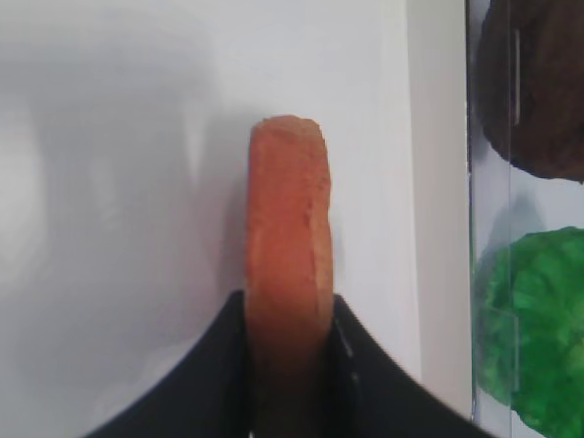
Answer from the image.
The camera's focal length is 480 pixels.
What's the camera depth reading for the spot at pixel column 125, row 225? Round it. 0.16 m
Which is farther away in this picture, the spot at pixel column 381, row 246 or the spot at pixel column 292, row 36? the spot at pixel column 381, row 246
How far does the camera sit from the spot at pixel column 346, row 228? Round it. 0.20 m
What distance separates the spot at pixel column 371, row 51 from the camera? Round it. 0.20 m
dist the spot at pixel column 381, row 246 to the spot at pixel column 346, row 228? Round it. 0.02 m
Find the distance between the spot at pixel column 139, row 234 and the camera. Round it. 0.16 m
